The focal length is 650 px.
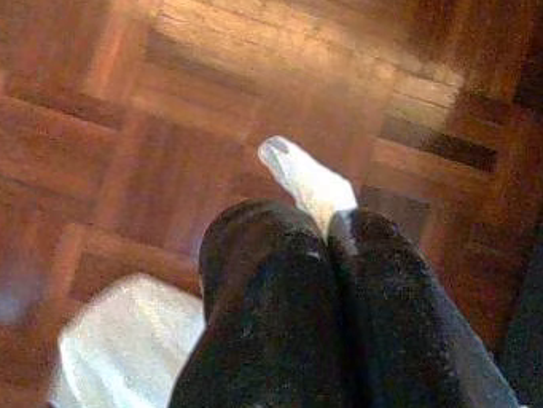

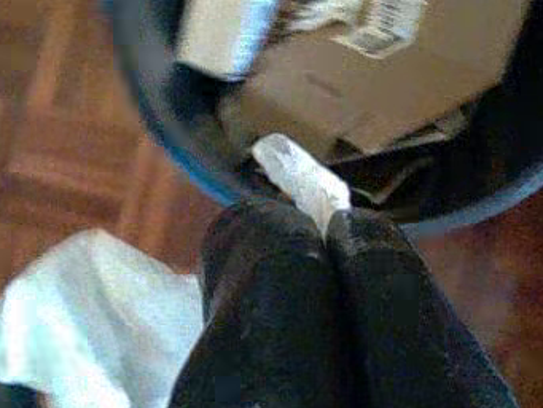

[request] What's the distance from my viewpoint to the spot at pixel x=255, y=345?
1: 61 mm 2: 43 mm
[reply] 1
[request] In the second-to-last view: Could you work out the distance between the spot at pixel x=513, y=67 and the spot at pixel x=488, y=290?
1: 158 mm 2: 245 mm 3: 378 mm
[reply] 2
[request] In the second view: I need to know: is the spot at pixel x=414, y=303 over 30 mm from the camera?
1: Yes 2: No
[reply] 1
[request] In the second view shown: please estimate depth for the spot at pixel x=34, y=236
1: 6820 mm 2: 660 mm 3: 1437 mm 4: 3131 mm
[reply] 2
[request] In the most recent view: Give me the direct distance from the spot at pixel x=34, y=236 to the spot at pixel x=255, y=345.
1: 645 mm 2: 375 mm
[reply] 1
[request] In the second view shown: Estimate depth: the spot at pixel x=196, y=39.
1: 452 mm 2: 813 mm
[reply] 1
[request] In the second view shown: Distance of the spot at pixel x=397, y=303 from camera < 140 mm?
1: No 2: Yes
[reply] 2
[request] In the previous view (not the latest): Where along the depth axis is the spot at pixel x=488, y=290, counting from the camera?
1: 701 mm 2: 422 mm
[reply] 1
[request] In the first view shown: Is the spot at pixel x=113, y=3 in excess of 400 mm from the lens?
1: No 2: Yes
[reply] 2
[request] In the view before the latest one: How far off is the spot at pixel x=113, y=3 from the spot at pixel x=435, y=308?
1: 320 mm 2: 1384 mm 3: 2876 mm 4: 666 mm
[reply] 4
